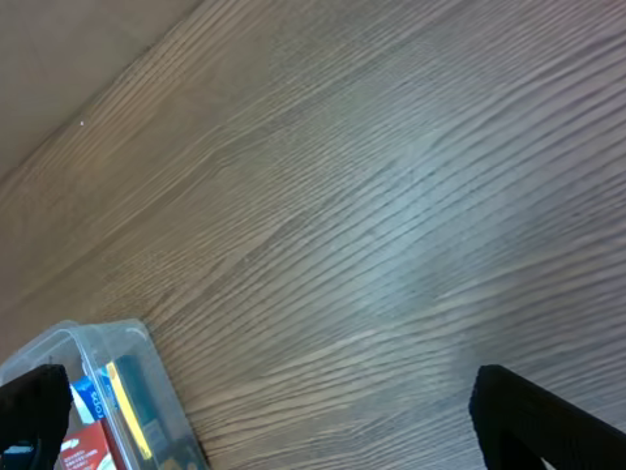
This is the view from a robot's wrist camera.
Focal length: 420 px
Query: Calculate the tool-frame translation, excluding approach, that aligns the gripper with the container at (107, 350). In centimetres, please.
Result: left by 15.8 centimetres; down by 20.9 centimetres
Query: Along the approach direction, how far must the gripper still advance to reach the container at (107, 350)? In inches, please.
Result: 10.2 inches
